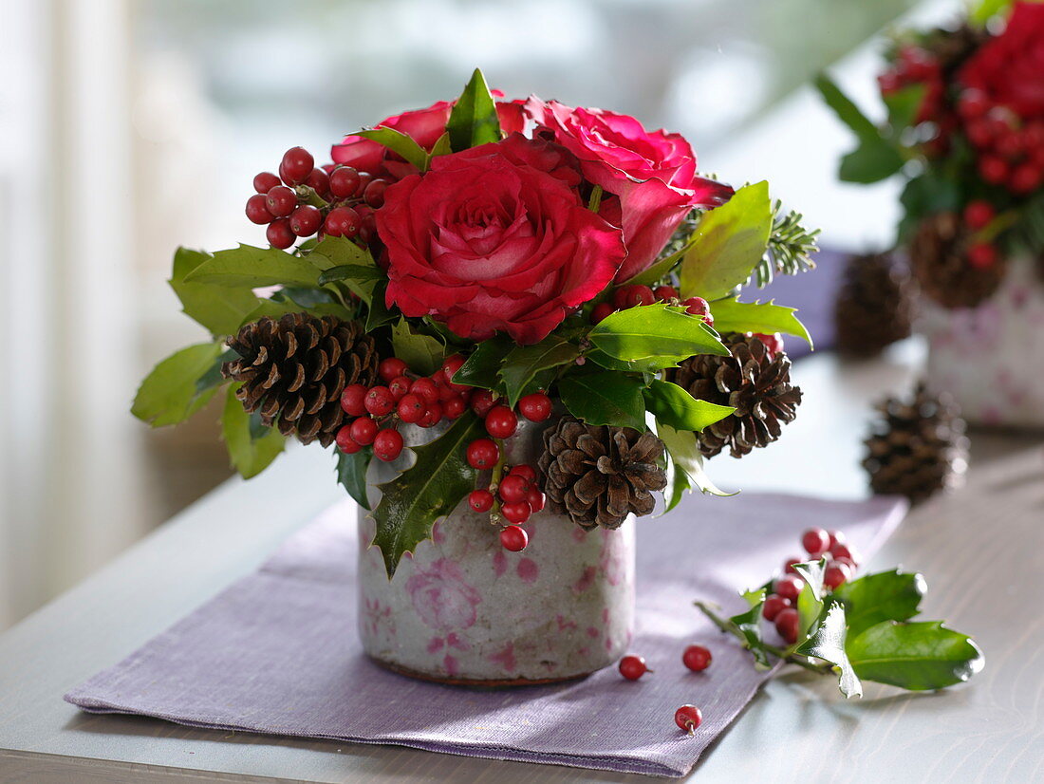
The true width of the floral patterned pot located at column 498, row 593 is 10 cm.
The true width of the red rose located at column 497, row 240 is 8 cm.
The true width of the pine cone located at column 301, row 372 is 5 cm.
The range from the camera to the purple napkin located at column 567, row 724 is 71 cm.
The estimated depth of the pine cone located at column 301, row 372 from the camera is 69 cm.
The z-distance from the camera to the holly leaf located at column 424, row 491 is 70 cm.
